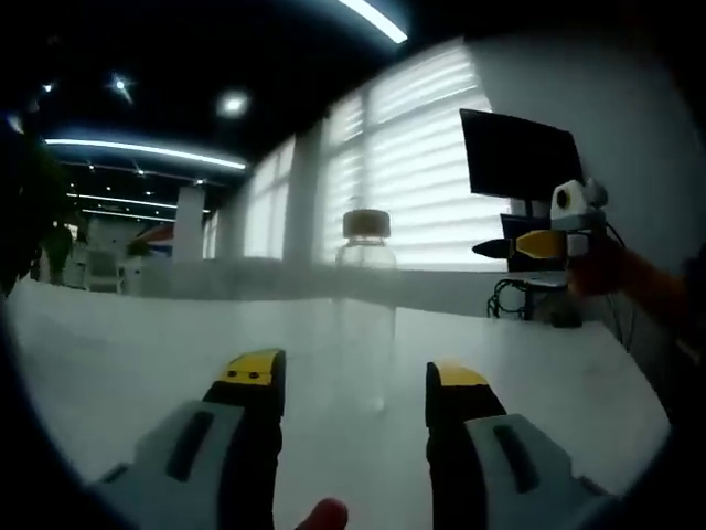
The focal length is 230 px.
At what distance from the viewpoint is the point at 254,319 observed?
587mm

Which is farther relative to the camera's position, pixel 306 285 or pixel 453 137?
pixel 306 285

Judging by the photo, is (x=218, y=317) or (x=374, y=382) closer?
(x=374, y=382)

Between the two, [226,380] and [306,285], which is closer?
[226,380]

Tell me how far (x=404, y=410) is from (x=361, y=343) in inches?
4.01

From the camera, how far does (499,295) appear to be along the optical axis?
0.703 meters

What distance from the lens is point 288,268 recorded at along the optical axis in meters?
2.480

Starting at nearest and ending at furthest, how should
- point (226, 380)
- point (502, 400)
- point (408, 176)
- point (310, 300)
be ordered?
point (226, 380) → point (502, 400) → point (310, 300) → point (408, 176)

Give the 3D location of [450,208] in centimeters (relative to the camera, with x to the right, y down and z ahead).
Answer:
(57.3, -33.1, 138.0)

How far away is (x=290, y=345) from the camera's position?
0.421 metres

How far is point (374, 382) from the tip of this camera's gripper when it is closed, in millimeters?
116

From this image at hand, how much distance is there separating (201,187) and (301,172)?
3.043 meters

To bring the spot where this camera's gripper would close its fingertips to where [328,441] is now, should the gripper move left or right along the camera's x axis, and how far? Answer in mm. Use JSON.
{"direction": "left", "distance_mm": 26}

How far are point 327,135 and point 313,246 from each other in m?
1.293

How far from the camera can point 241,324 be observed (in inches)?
20.41

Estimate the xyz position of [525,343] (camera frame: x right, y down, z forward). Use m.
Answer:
(0.369, 0.187, 0.399)

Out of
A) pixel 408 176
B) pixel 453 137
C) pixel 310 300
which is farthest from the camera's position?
pixel 408 176

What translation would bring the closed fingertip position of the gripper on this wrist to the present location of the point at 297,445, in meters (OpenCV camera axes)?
(-0.051, 0.108, 0.022)

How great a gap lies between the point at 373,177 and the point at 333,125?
1.036m

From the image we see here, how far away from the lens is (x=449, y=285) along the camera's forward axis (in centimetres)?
126.6

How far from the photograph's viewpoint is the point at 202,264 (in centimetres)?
81.5

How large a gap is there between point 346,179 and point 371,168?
287 mm

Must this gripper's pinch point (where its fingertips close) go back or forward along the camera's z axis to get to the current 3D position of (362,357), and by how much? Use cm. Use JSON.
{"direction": "forward", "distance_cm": 8.3}

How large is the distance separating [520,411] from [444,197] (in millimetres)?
1416

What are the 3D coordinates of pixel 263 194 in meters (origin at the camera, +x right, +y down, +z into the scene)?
(-1.563, -1.046, 3.407)

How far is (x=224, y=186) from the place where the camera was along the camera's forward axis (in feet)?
14.266

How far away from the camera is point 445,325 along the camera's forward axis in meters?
0.649
